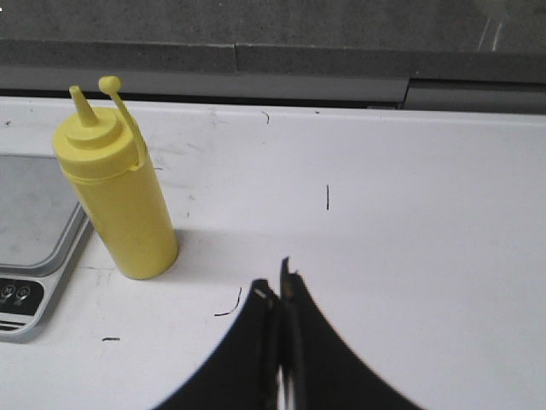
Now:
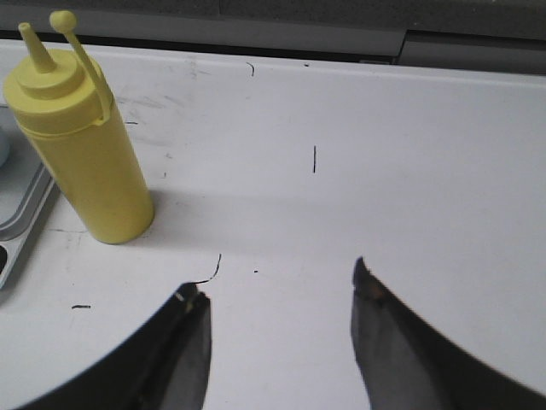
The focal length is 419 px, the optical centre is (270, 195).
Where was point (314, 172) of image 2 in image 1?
[327, 209]
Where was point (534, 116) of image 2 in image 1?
[536, 153]
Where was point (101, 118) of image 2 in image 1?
[137, 164]
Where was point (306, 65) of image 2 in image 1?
[317, 112]
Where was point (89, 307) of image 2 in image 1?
[118, 339]
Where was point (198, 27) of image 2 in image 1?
[217, 82]
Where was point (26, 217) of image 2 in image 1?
[62, 255]
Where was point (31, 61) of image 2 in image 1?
[77, 117]
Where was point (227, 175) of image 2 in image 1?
[245, 214]
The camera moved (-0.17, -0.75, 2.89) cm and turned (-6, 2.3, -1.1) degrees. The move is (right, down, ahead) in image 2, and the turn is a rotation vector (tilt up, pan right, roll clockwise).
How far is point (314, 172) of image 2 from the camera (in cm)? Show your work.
Same point in image 1: (327, 209)
Lens distortion: small
With the camera's turn undone = (327, 209) rotated by (6, -2.3, 1.1) degrees = (310, 166)
Disparity in y = 166 - 172 = -6 px, too small to triangulate
Depth by eye ≈ 44.2 cm
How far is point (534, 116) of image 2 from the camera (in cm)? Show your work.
Same point in image 1: (536, 153)
Lens distortion: small
With the camera's turn undone = (536, 153) rotated by (6, -2.3, 1.1) degrees = (518, 115)
Disparity in x = 518 - 534 = -16 px
Pixels from centre = 518 - 270 = 248 px
Depth = (focal length · move right - pixels from centre · move ahead) / disparity = (419 · (-0.17) - 248 · 2.89) / (-16) = (-71.23 - 716.72) / (-16) = -787.95 / (-16) = 49.2 cm
